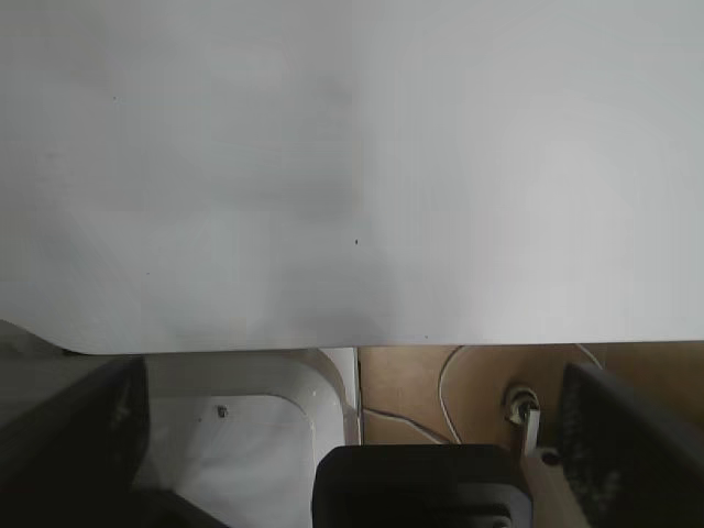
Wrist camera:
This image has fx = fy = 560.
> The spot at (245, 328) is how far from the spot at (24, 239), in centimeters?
About 11.0 centimeters.
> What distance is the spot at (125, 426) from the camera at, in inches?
About 4.3 inches.
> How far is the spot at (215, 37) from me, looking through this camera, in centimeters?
Roughly 24.2 centimeters from the viewpoint.
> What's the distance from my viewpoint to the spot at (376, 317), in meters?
0.270 meters or so.
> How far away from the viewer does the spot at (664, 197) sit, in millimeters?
Maybe 253 millimeters.
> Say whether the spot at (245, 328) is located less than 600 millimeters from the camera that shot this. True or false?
True
